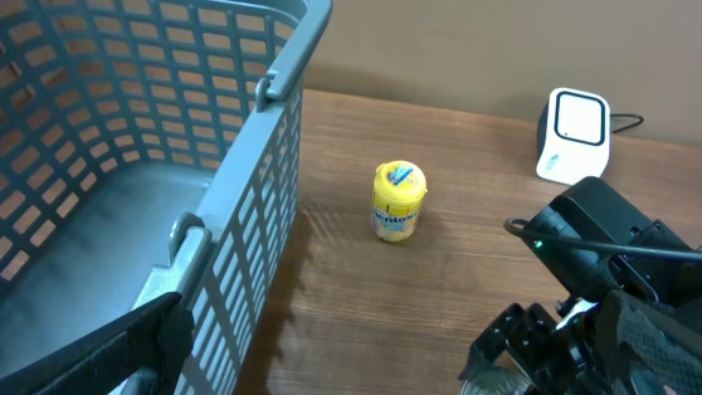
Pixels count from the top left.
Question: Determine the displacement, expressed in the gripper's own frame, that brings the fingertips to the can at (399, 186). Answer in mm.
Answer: Right by 4mm, down by 135mm, forward by 311mm

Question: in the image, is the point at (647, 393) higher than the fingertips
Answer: No

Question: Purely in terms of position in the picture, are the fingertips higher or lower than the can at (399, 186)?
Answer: Lower

